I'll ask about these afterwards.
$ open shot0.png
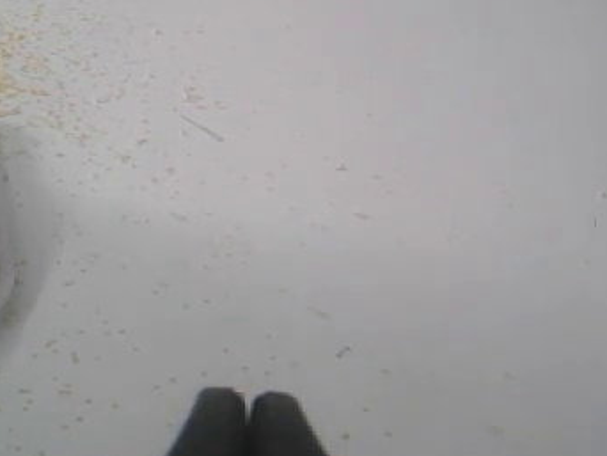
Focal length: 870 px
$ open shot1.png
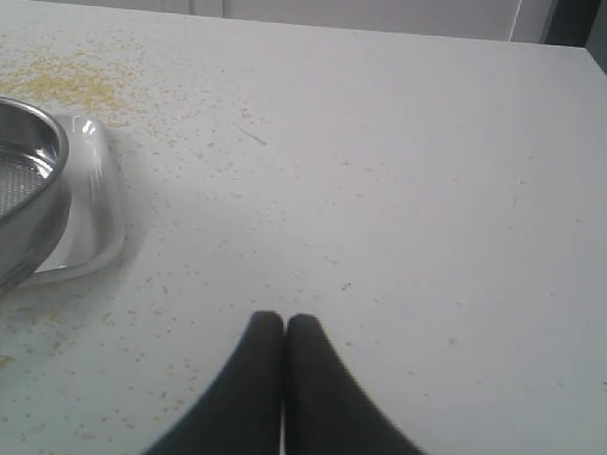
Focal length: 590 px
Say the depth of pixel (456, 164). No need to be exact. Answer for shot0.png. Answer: 19 inches
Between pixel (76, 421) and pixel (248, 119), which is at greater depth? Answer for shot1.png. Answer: pixel (248, 119)
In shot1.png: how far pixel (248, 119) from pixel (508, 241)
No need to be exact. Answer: 9 inches
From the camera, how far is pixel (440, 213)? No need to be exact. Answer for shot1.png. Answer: 17 inches
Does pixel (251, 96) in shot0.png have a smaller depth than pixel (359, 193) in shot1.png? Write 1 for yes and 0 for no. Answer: 0
